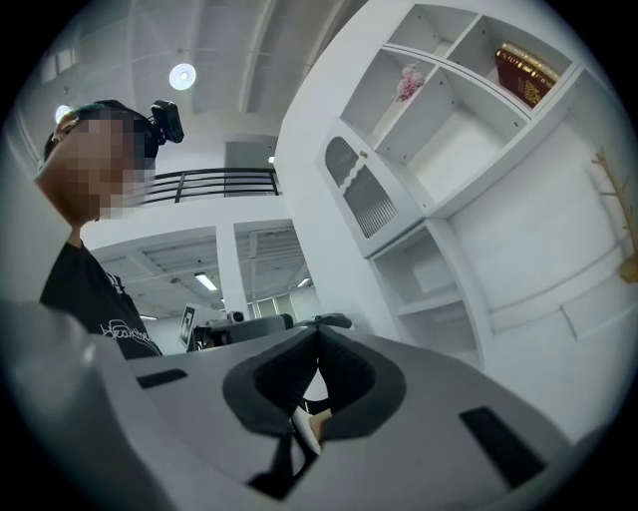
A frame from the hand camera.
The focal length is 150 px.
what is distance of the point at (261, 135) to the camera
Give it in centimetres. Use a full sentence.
The estimated depth of the point at (261, 135) from the camera is 293.7 centimetres.

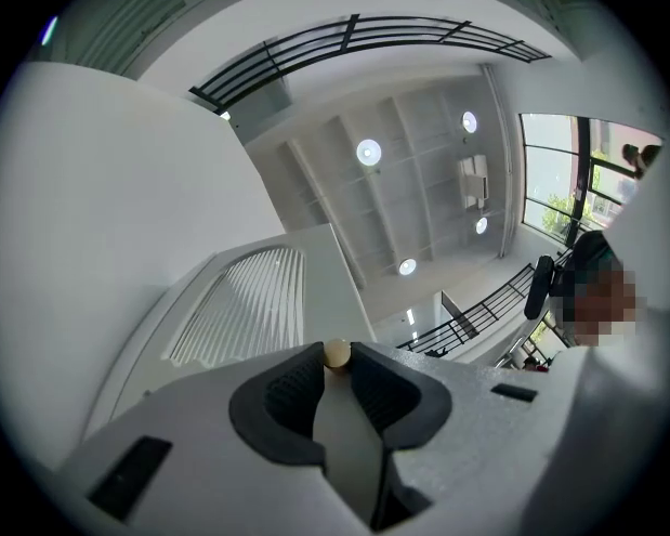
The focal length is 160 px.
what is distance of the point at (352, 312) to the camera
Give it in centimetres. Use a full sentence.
The estimated depth of the point at (352, 312) from the camera is 14.1 centimetres.

